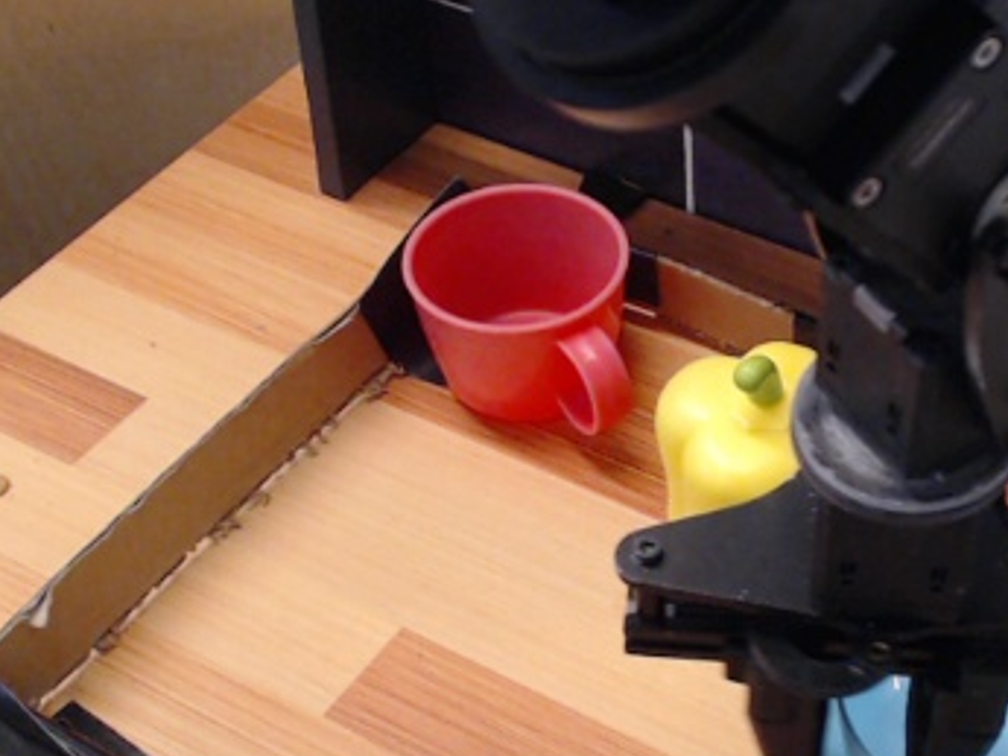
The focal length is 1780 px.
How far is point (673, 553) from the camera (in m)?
0.338
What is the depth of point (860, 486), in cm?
29.1
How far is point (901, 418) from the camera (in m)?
0.280
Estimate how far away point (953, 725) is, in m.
0.349
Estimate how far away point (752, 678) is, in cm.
34.2
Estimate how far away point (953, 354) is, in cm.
26.4
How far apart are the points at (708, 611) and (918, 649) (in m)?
0.042
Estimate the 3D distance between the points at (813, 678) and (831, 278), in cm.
9.5
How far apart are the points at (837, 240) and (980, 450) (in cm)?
4.2
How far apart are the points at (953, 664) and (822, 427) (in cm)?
7.0
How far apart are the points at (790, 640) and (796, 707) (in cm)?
1.5
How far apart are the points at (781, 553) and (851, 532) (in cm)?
3.3
